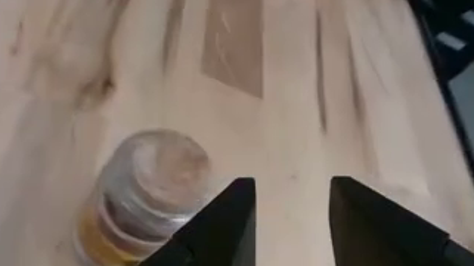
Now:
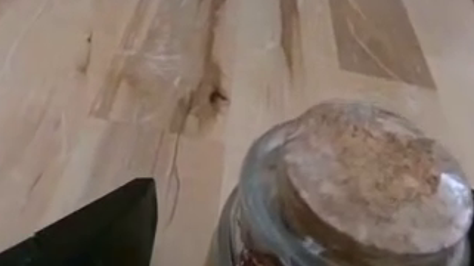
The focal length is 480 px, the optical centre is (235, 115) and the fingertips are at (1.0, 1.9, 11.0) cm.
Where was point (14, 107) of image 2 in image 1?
out of view
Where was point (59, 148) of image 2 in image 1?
out of view
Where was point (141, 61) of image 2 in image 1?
[57, 50]
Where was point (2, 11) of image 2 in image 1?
out of view
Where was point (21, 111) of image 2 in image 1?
out of view
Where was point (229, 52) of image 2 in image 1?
[122, 50]
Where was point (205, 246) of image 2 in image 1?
[86, 184]
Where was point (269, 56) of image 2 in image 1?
[151, 56]
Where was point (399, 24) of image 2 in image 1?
[253, 41]
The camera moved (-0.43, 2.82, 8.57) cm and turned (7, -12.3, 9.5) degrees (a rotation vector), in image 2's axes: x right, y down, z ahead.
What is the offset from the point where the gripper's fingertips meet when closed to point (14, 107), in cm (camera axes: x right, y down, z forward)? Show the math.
Match in image 1: out of view, so can't triangulate
Estimated depth ≈ 14.4 cm
Right of the camera = (x - centre x) * depth / focal length = (14 - 235) * 14.4 / 480 = -6.6 cm
Down from the camera = (y - centre y) * depth / focal length = (107 - 115) * 14.4 / 480 = -0.2 cm
From the fingertips = (right, down, depth) - fingertips = (-6.6, -0.2, 14.4) - (1.0, 1.9, 11.0) = (-7.6, -2.1, 3.4) cm
If I closed now, would that point be between the fingertips? no
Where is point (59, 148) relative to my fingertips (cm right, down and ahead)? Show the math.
Match in image 1: out of view, so can't triangulate
Estimated depth ≈ 13.6 cm
Right of the camera = (x - centre x) * depth / focal length = (59 - 235) * 13.6 / 480 = -5.0 cm
Down from the camera = (y - centre y) * depth / focal length = (148 - 115) * 13.6 / 480 = 0.9 cm
From the fingertips = (right, down, depth) - fingertips = (-5.0, 0.9, 13.6) - (1.0, 1.9, 11.0) = (-6.0, -1.0, 2.6) cm
If I closed now, would that point be between the fingertips? no
